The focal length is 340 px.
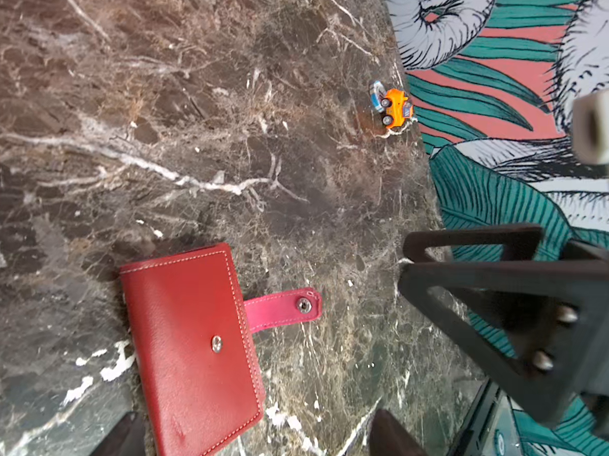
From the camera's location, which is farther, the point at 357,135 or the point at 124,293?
the point at 357,135

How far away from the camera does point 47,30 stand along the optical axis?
169 millimetres

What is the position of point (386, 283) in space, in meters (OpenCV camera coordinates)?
(0.091, 0.061, 0.411)

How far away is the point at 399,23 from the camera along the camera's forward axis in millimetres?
689

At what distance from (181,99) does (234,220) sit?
0.089 metres

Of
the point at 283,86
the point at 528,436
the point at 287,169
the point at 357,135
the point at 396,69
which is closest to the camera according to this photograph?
the point at 287,169

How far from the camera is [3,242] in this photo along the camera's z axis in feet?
0.448

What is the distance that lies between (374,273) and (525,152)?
38.1cm

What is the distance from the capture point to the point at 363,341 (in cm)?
34.9

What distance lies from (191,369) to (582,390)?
175 millimetres

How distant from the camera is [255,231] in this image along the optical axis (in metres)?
0.263

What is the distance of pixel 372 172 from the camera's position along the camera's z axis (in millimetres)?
440

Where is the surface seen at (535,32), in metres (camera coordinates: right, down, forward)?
(0.342, -0.277, 0.579)

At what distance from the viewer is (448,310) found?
6.98 inches

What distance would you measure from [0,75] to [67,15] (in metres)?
0.055

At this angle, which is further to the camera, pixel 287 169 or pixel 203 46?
pixel 287 169

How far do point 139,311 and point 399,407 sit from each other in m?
0.313

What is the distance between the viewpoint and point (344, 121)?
1.352ft

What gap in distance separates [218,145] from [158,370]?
0.502 feet

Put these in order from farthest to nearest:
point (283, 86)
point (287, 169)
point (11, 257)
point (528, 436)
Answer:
point (528, 436) → point (283, 86) → point (287, 169) → point (11, 257)

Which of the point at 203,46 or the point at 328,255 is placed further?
the point at 328,255

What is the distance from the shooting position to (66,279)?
15.4 centimetres

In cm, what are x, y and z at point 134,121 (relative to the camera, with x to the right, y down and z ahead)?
(-10.6, -6.2, 20.0)
